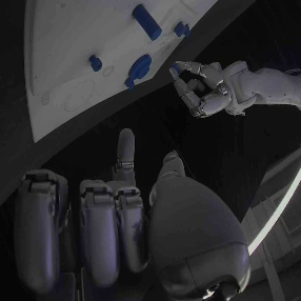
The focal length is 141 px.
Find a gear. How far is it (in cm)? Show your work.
Position in the image: (139, 72)
Edges: (125, 83), (151, 57)
Apparent span = √((151 - 125)² + (83 - 57)²) = 37 px
Physical span ≈ 7.4 cm
Depth = focal length × physical span / apparent span = 141 × 7.4 / 37 = 28.2 cm
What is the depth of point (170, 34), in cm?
25.3
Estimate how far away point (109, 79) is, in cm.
24.1
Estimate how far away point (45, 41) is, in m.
0.08
